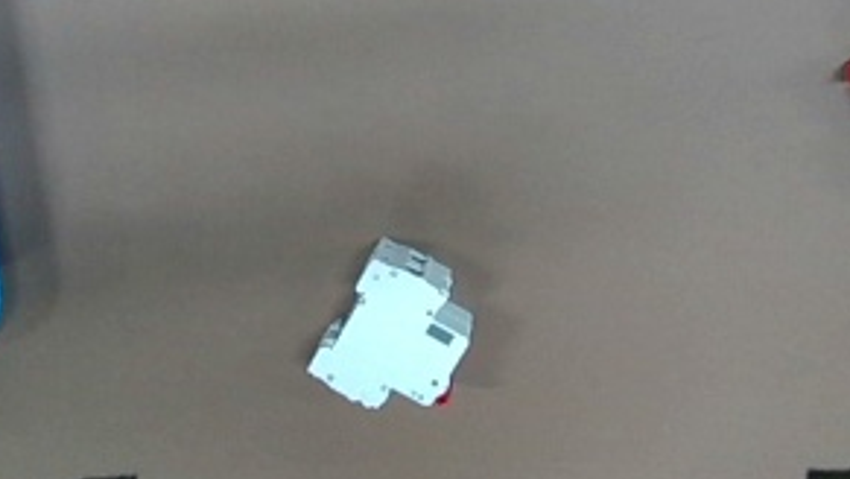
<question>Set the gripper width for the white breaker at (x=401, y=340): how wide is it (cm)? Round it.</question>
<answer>6 centimeters.</answer>
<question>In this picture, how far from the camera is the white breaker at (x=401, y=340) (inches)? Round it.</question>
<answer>23 inches.</answer>
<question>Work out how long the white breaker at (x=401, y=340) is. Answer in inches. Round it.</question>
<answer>3 inches.</answer>
